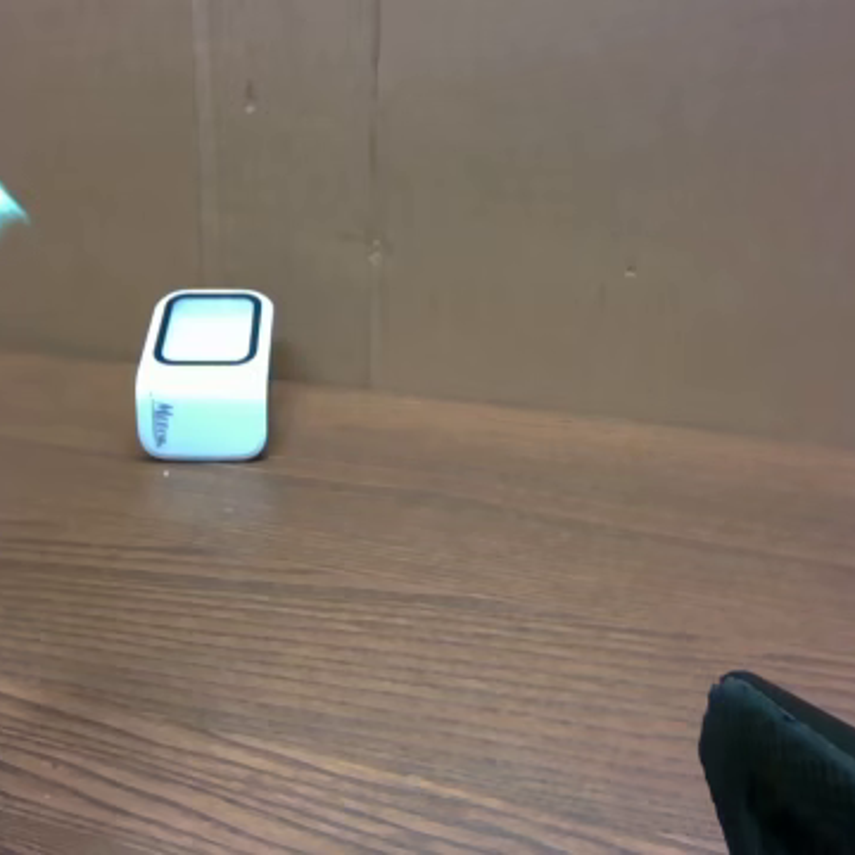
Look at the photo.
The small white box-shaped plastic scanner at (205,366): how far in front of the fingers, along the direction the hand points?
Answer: The small white box-shaped plastic scanner at (205,366): 421 millimeters.
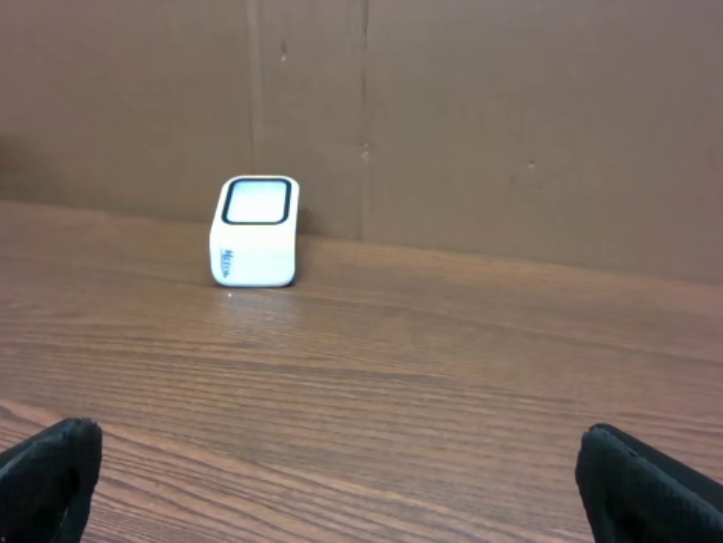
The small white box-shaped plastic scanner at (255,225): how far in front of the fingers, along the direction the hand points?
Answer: The small white box-shaped plastic scanner at (255,225): 421 millimeters.
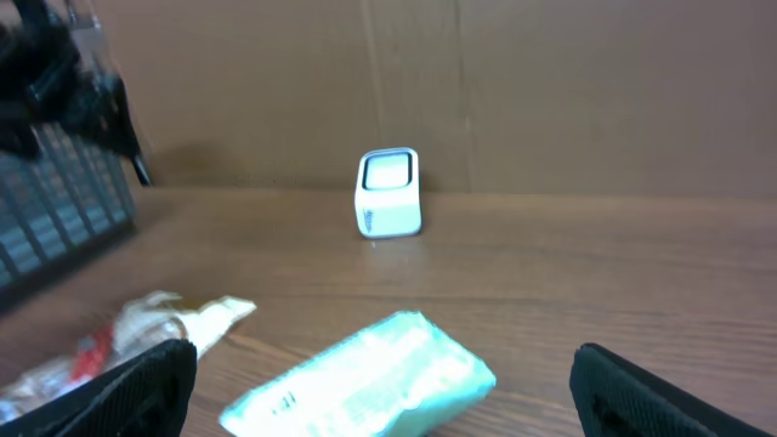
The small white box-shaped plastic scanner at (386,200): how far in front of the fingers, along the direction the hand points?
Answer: The small white box-shaped plastic scanner at (386,200): 423 millimeters.
